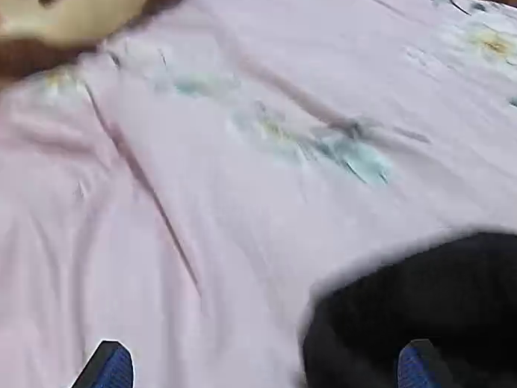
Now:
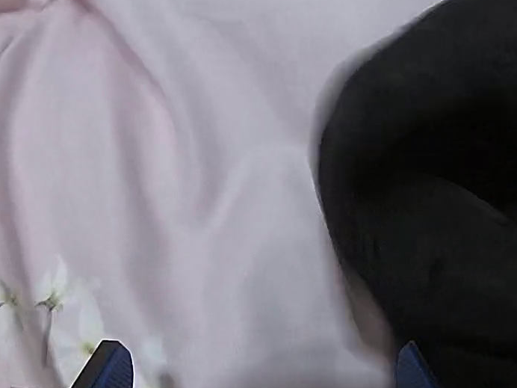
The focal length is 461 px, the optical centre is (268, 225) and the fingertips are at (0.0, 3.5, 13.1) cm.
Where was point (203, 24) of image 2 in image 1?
[231, 240]
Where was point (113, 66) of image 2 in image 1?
[163, 243]
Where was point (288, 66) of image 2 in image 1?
[283, 284]
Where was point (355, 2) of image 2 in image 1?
[333, 250]
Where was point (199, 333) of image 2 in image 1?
out of view
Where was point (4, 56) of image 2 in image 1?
[80, 206]
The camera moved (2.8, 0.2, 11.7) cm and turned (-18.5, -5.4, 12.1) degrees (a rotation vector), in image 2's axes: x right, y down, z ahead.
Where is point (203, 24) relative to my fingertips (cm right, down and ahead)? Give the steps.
Match in image 1: (231, 240)
Lens distortion: too large to triangulate
Depth ≈ 21.1 cm
Right of the camera ≈ -3.2 cm
Down from the camera ≈ -9.9 cm
From the fingertips = (right, down, depth) - fingertips = (-3.2, -9.9, 21.1) - (0.0, 3.5, 13.1) = (-3.2, -13.4, 8.0) cm
Is that point where the fingertips would close? no
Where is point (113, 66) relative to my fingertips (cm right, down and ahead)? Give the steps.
Match in image 1: (163, 243)
Lens distortion: too large to triangulate
Depth ≈ 21.9 cm
Right of the camera ≈ -8.0 cm
Down from the camera ≈ -8.2 cm
From the fingertips = (right, down, depth) - fingertips = (-8.0, -8.2, 21.9) - (0.0, 3.5, 13.1) = (-8.0, -11.7, 8.8) cm
Is that point where the fingertips would close? no
